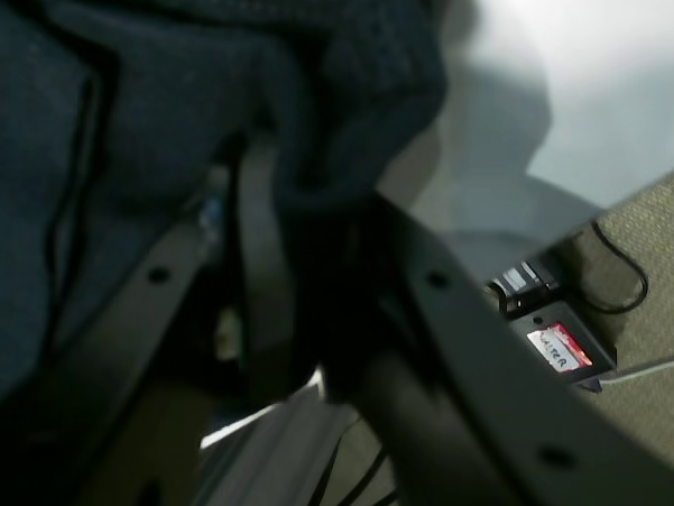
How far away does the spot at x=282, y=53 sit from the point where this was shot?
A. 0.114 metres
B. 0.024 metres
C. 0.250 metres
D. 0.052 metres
A.
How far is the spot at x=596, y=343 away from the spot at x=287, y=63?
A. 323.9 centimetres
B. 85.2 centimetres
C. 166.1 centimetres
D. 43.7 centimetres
B.
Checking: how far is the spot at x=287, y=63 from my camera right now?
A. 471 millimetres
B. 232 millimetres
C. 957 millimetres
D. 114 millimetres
D.
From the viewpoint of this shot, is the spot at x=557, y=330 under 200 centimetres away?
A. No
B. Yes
B.
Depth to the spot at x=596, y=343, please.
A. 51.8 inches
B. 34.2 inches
B.
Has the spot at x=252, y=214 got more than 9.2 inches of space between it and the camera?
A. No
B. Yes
A.
